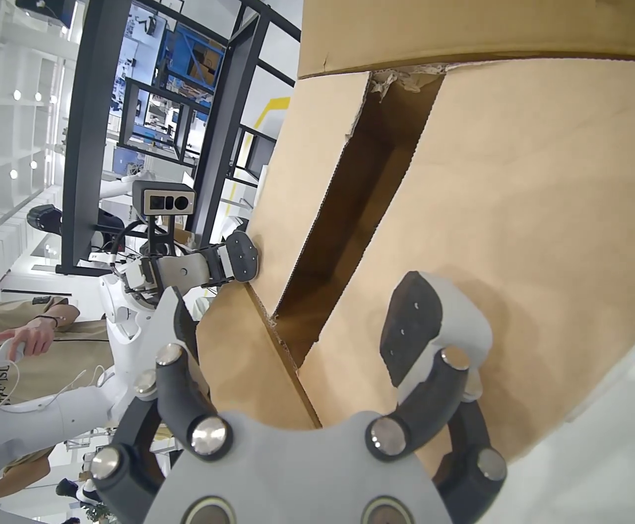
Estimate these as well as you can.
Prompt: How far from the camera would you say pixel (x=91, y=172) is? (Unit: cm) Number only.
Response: 59.5

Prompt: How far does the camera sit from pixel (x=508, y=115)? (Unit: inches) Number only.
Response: 3.9

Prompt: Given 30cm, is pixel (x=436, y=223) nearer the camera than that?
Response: Yes.

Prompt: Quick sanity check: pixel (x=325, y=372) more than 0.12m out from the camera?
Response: Yes.

